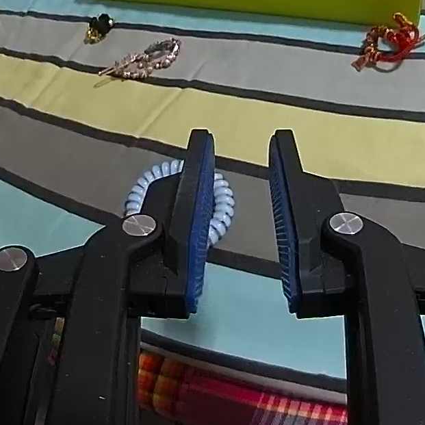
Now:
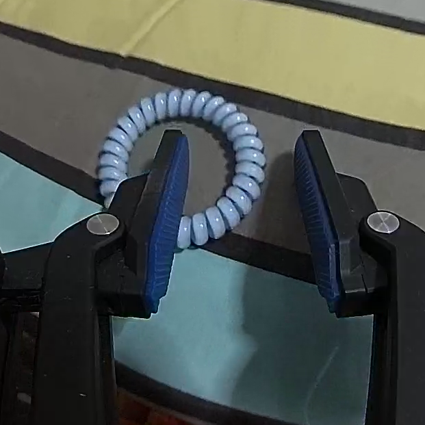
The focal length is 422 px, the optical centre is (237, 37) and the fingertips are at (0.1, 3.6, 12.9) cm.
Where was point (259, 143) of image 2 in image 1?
[230, 191]
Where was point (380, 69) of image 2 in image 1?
[316, 141]
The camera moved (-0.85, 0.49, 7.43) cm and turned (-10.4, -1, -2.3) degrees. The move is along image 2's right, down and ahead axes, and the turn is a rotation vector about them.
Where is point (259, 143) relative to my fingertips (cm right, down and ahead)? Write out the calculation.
Match in image 1: (230, 191)
Lens distortion: too large to triangulate
Depth: about 12.7 cm
Right of the camera = (x - centre x) * depth / focal length = (259 - 237) * 12.7 / 422 = 0.7 cm
Down from the camera = (y - centre y) * depth / focal length = (143 - 37) * 12.7 / 422 = 3.2 cm
Offset = (right, down, depth) - fingertips = (0.7, 3.2, 12.7) - (0.1, 3.6, 12.9) = (0.6, -0.4, -0.2) cm
Between the fingers? yes
